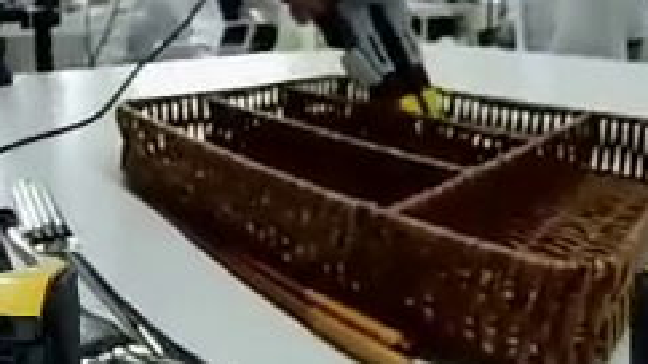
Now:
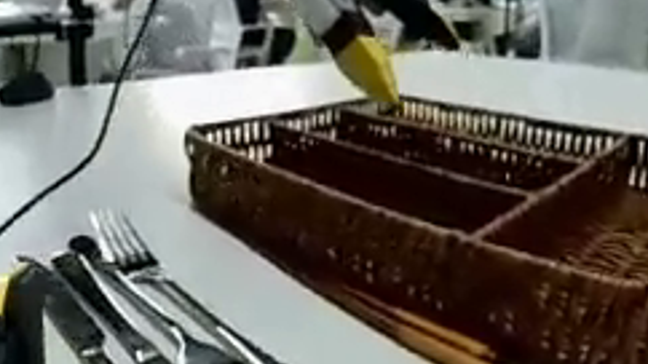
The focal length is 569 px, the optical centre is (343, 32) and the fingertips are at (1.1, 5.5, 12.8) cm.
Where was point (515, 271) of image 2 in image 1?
[433, 248]
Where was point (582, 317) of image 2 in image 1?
[509, 302]
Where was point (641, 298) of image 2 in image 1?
[575, 281]
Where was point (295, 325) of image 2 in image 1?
[199, 303]
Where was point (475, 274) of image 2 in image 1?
[392, 252]
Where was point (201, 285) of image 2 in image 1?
[109, 258]
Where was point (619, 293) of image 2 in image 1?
[550, 274]
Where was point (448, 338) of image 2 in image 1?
[359, 323]
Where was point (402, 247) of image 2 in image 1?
[318, 222]
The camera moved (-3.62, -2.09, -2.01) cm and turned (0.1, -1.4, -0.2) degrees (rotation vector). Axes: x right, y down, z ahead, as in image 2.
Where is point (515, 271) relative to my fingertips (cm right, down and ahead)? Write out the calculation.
In image 1: (433, 248)
Lens distortion: too large to triangulate
Estimated depth ≈ 22.0 cm
Right of the camera ≈ 7.3 cm
Down from the camera ≈ 10.2 cm
From the fingertips = (right, down, depth) - fingertips = (7.3, 10.2, 22.0) - (1.1, 5.5, 12.8) = (6.2, 4.7, 9.2) cm
Between the fingers? no
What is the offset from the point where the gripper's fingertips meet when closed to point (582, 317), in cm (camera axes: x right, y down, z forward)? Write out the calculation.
In image 1: (509, 302)
Lens distortion: too large to triangulate
Estimated depth ≈ 19.6 cm
Right of the camera ≈ 9.7 cm
Down from the camera ≈ 11.6 cm
From the fingertips = (right, down, depth) - fingertips = (9.7, 11.6, 19.6) - (1.1, 5.5, 12.8) = (8.6, 6.1, 6.8) cm
Between the fingers? no
